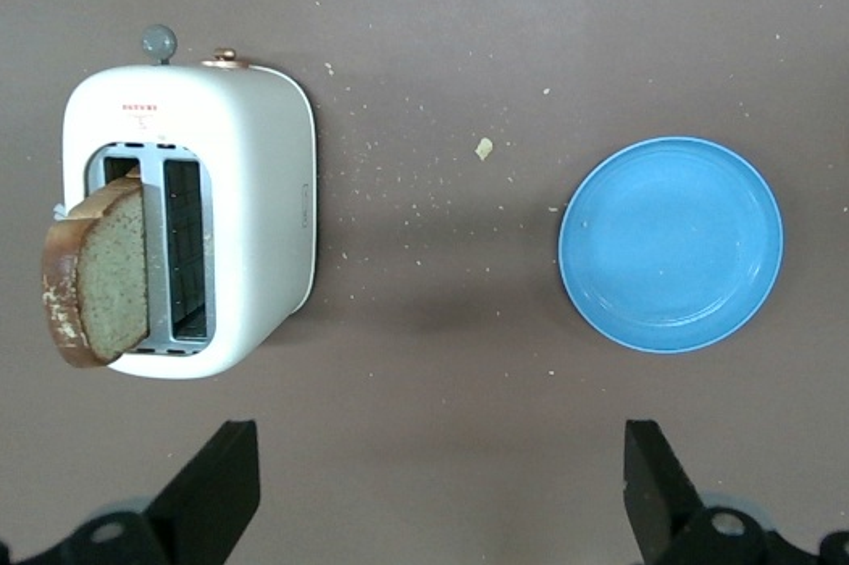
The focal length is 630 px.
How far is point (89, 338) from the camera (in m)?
0.374
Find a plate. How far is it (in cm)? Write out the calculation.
Position in the image: (673, 223)
Edge pixels: (559, 245), (782, 245)
Span in the image = 782 - 559 = 223 px
Actual span ≈ 19.8 cm
Distance from the camera = focal length × actual span / span in the image = 630 × 19.8 / 223 = 55.9 cm
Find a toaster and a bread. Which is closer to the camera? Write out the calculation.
Toaster: at (217, 133), depth ≈ 41.4 cm
Bread: at (96, 272), depth ≈ 37.5 cm
Depths: 37.5 < 41.4
Closer to the camera: bread
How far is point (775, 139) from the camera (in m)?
0.560
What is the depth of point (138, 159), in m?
0.426
